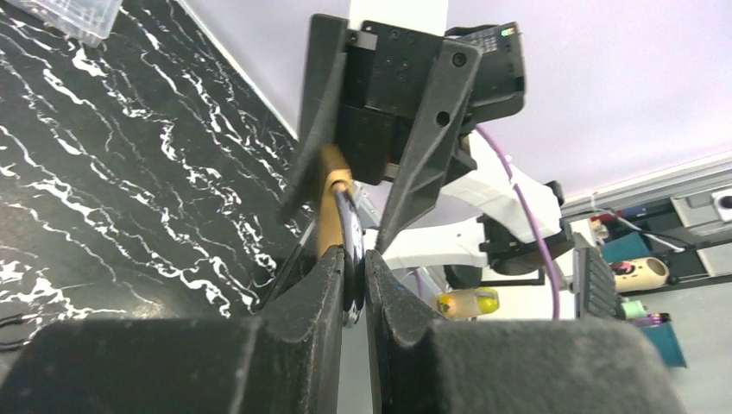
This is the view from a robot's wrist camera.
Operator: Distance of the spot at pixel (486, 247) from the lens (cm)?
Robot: 54 cm
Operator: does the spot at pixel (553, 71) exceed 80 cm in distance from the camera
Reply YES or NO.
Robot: NO
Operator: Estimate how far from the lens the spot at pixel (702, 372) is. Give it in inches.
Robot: 80 in
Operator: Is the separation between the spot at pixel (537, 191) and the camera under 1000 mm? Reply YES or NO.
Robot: YES
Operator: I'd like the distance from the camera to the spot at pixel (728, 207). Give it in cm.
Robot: 63 cm
